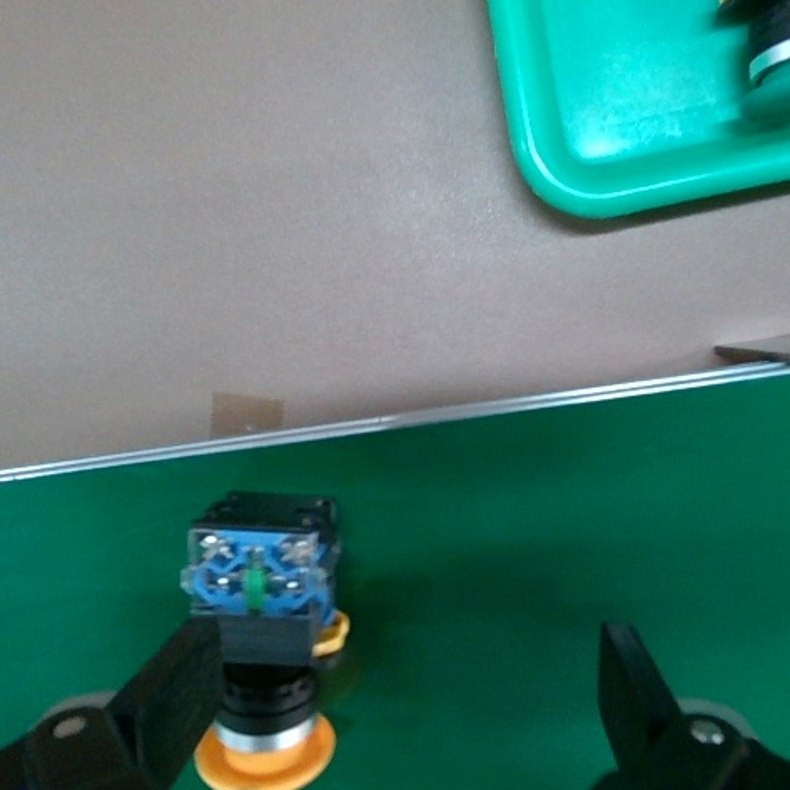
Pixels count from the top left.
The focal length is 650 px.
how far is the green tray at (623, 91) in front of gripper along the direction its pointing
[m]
0.094 metres

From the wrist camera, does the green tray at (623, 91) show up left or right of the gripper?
right

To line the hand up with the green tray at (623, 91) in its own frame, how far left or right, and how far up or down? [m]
0.073 metres right, 0.166 metres up

